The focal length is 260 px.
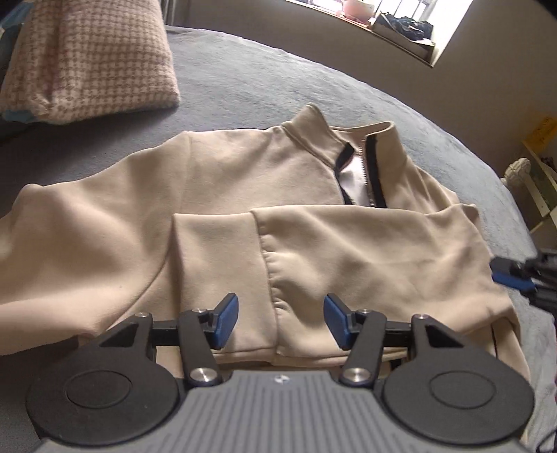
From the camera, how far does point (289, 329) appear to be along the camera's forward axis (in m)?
0.179

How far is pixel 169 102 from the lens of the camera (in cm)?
29.5

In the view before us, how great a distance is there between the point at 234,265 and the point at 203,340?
0.375 feet

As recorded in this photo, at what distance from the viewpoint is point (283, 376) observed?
0.062 metres

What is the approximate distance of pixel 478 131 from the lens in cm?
109.6

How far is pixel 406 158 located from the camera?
33.6 centimetres

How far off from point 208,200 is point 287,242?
0.078 m

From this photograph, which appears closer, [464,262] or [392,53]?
[464,262]

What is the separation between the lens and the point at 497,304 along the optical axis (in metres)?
0.248

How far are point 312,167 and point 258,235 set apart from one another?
0.120 meters

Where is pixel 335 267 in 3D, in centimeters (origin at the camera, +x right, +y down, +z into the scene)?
(4.5, 2.3, 21.4)

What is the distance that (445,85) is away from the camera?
0.997 meters

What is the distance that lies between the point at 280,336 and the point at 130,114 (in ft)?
1.053

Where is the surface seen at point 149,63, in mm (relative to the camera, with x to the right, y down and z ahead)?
(-174, -233, 254)

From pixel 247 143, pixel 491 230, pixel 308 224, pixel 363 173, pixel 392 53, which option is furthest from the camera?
pixel 392 53

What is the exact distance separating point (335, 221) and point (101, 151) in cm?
26.5

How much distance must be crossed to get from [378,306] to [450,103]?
1439 millimetres

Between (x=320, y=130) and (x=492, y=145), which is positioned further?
(x=492, y=145)

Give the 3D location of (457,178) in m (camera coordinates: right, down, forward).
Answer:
(0.380, -0.132, 0.456)

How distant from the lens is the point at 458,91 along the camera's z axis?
0.990m

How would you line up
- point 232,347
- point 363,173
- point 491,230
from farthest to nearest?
point 491,230 → point 363,173 → point 232,347

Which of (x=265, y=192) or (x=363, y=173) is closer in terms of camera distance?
(x=265, y=192)

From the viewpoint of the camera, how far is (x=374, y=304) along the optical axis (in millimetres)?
209
